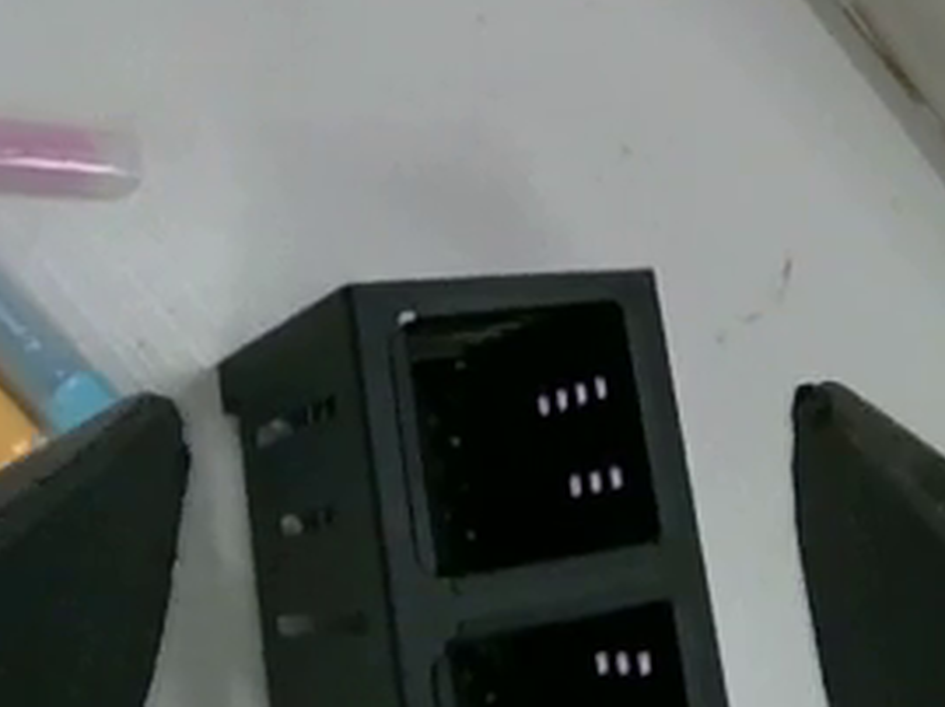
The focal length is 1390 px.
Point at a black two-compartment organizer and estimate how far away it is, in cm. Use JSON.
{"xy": [495, 621], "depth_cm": 38.8}
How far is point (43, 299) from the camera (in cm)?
47.7
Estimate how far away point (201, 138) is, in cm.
51.9
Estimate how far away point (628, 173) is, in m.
0.61
